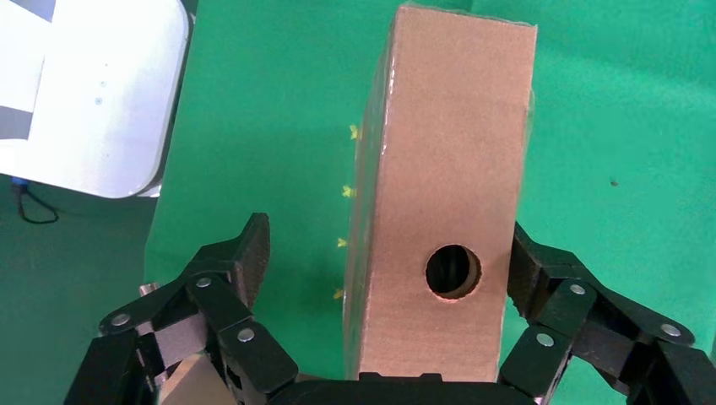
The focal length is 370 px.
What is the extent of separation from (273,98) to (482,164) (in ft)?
0.965

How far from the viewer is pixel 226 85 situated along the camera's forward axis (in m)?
0.372

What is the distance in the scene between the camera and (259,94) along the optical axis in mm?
371

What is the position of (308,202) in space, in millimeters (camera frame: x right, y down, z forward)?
(-52, -5, 374)

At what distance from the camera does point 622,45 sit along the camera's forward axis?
1.167 ft

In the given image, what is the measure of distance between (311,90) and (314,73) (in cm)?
1.7

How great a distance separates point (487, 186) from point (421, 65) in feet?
0.150

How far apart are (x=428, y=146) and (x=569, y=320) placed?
64 millimetres

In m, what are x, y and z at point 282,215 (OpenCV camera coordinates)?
(-0.079, 0.009, 0.376)

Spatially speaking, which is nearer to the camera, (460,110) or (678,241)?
(460,110)

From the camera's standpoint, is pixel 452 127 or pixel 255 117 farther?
pixel 255 117

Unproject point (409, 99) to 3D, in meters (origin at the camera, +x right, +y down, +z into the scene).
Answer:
(0.016, -0.035, 0.121)

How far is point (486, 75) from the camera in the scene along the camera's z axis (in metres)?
0.122

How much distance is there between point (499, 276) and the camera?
12.6 centimetres

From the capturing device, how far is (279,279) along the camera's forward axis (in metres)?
0.379

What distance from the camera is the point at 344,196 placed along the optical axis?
37.1 cm

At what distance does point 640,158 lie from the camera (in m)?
0.359

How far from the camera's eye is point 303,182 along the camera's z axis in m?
0.373

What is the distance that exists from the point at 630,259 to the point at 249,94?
16.37 inches

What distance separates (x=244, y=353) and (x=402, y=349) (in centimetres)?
6.2

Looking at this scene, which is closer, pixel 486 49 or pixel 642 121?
pixel 486 49
